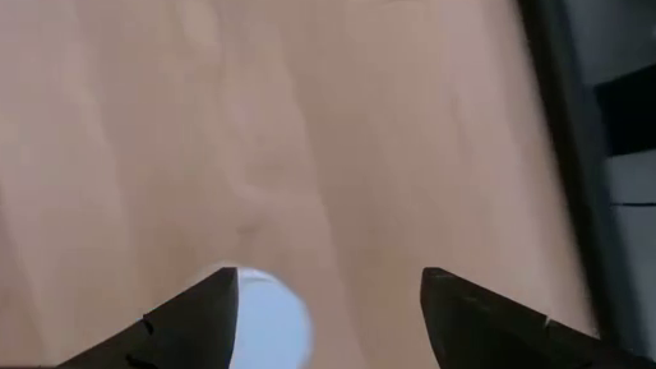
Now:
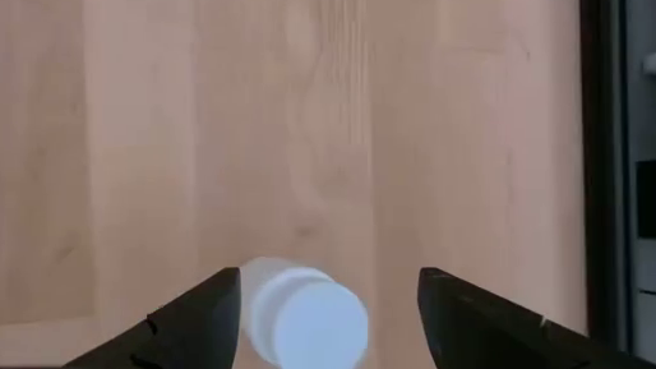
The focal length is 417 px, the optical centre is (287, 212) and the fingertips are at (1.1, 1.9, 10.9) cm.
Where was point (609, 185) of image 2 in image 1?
[569, 113]
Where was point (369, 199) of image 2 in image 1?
[312, 184]
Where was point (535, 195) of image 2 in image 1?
[492, 141]
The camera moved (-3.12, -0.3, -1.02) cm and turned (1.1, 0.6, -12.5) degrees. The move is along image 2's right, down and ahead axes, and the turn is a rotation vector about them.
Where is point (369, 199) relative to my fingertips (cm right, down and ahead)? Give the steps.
Same point in image 1: (312, 184)
Lens distortion: small
With the camera's turn undone = (312, 184) rotated by (-1.1, -0.6, 12.5) degrees = (312, 198)
Disparity in x = 312 - 369 = -57 px
Pixels from centre = 312 - 287 = 25 px
Depth = (focal length * move right - pixels from centre * move ahead) / disparity = (417 * (-3.12) - 25 * (-1.02)) / (-57) = (-1301.04 - (-25.5)) / (-57) = -1275.54 / (-57) = 22.4 cm
Right of the camera = (x - centre x) * depth / focal length = (369 - 287) * 22.4 / 417 = 4.4 cm
Down from the camera = (y - centre y) * depth / focal length = (199 - 212) * 22.4 / 417 = -0.7 cm
Offset = (right, down, depth) - fingertips = (4.4, -0.7, 22.4) - (1.1, 1.9, 10.9) = (3.3, -2.6, 11.5) cm
Between the fingers? no
